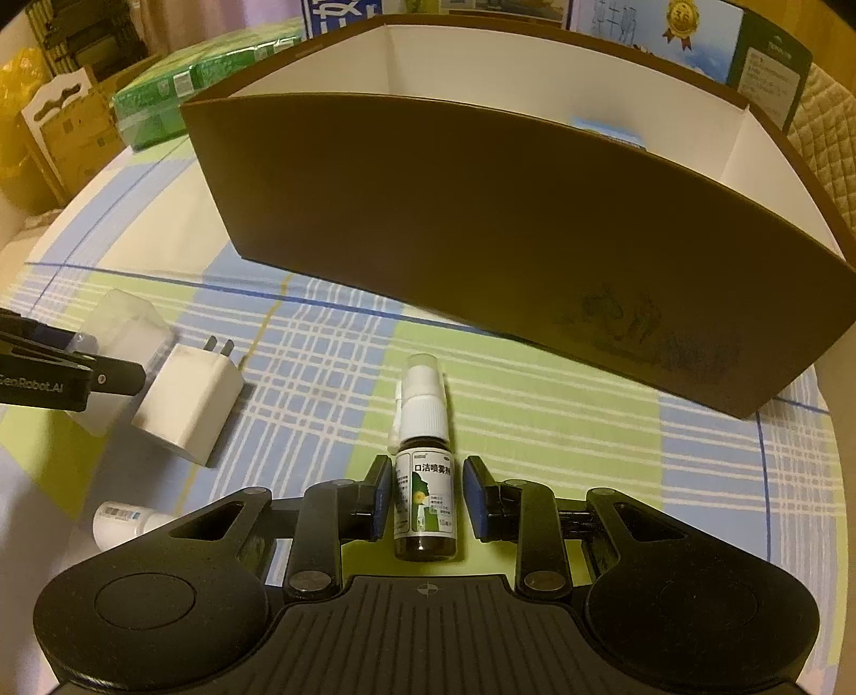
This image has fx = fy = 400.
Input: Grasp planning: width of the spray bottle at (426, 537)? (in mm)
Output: ~20 mm.
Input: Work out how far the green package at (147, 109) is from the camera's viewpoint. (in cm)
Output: ~32.8 cm.
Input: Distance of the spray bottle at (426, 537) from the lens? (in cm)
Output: ~12.1 cm.
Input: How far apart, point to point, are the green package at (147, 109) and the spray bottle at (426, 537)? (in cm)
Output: ~55.8 cm.
